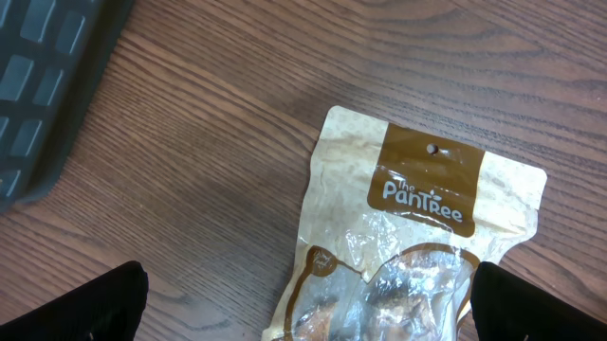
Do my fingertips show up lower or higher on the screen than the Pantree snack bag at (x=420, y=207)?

Lower.

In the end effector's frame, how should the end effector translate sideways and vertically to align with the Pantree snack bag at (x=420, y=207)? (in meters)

0.075m right, 0.035m down.

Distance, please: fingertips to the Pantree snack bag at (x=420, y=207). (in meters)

0.126m.

